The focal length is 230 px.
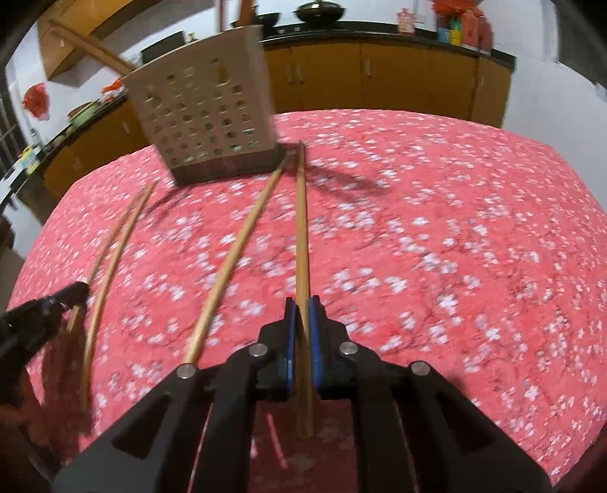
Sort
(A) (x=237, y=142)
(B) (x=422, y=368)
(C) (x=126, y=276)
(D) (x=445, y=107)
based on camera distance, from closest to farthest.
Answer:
(B) (x=422, y=368)
(C) (x=126, y=276)
(A) (x=237, y=142)
(D) (x=445, y=107)

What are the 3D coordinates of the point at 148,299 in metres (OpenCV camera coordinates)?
(-0.117, 0.040, 0.146)

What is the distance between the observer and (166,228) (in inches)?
7.49

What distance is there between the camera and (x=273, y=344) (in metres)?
0.084

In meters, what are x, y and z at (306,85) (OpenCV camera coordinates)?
(0.021, -0.898, 1.069)

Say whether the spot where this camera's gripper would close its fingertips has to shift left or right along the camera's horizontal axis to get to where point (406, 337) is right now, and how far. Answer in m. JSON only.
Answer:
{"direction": "right", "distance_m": 0.056}

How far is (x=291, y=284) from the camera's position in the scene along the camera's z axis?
0.467 feet

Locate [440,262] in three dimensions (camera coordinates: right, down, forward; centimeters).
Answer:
(9.3, 1.0, 13.7)

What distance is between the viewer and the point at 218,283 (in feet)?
0.477

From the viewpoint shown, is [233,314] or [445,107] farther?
[445,107]

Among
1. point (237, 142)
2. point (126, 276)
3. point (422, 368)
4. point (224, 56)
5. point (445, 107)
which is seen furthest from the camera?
point (445, 107)

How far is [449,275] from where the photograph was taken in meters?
0.130

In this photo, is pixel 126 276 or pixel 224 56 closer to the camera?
pixel 224 56

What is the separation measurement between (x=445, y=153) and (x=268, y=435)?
0.310m

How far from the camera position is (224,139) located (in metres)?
0.194

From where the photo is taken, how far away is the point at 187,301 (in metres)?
0.142

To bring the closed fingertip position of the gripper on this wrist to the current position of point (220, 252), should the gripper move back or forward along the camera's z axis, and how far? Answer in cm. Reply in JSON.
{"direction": "forward", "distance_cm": 3.5}

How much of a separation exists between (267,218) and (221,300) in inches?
2.88

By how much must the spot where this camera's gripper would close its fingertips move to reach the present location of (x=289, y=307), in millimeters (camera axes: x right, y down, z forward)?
(-7, -8, -21)

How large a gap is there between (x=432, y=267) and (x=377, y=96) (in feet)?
4.513

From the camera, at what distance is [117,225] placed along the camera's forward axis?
211mm

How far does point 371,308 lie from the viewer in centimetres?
12.6

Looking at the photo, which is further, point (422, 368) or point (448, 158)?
point (448, 158)

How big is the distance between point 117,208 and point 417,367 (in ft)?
1.134

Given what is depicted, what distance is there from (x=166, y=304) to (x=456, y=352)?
18.8 centimetres

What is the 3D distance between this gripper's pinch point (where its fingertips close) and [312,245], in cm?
4.8

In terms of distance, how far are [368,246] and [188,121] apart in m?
0.191
